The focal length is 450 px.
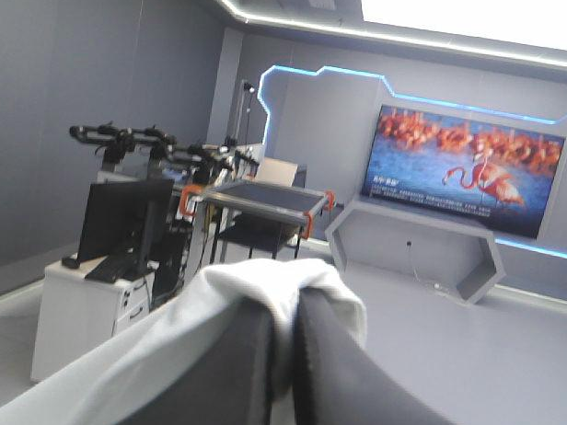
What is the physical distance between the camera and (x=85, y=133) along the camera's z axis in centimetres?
284.8

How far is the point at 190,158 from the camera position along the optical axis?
279.7 cm

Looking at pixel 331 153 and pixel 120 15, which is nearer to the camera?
pixel 120 15

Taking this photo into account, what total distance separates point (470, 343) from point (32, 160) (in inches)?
140.25

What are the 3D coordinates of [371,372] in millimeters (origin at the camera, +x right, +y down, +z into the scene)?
(15, 27, 79)

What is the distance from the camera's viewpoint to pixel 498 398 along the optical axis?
3.032 meters

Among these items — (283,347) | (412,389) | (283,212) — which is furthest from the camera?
(412,389)

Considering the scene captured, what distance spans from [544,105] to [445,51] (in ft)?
4.158

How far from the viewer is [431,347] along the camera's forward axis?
11.675 feet

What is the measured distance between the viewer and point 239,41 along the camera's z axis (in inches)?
219.15

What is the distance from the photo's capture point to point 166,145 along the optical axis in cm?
293.1

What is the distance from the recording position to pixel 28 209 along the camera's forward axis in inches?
122.63

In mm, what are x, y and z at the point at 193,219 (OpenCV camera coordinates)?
(-537, 41, 2718)

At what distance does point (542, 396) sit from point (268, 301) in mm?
3743

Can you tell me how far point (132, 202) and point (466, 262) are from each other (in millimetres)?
3926

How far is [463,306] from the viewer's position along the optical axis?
15.071ft

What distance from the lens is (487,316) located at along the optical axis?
14.546 ft

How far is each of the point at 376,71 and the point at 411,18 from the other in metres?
1.089

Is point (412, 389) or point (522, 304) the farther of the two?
point (522, 304)

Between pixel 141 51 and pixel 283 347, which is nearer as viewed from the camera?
pixel 283 347

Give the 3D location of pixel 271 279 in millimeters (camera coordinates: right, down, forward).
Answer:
(-3, 16, 109)

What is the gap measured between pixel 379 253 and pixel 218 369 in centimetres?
518.6

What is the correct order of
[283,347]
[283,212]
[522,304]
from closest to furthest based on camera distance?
[283,347], [283,212], [522,304]
